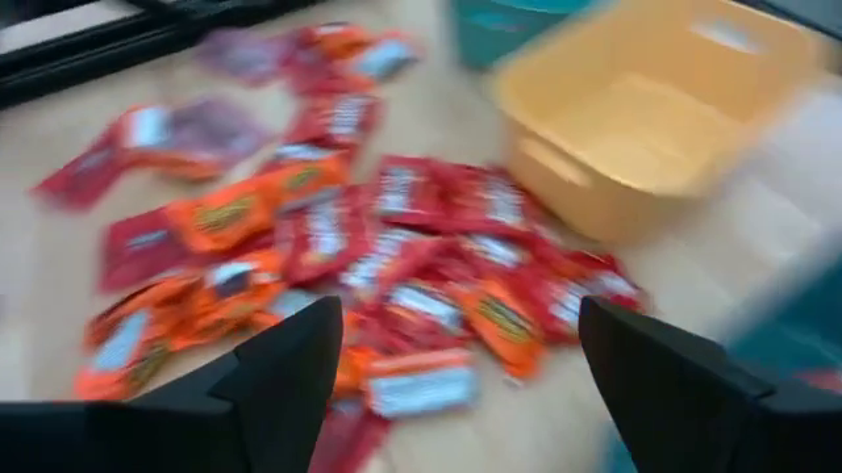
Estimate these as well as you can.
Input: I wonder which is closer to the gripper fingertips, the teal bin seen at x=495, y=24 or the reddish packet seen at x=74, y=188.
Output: The teal bin.
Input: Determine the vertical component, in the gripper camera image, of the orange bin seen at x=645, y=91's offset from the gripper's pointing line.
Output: Up 1.8 inches.
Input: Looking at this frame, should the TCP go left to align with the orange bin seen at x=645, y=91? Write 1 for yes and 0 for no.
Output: 0
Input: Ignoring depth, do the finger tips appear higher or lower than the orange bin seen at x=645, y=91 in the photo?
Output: Lower.
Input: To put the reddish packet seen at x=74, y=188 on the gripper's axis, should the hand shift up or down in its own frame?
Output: Down.
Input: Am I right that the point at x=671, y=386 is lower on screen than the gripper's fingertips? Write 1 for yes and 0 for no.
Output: 1.
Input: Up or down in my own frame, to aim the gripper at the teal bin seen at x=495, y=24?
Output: Up.
